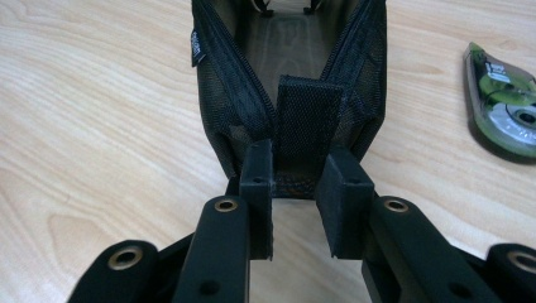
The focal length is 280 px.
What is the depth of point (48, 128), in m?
0.187
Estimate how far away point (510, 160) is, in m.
0.155
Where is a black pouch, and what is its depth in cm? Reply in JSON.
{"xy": [314, 109], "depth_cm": 7.8}
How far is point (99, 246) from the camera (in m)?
0.137
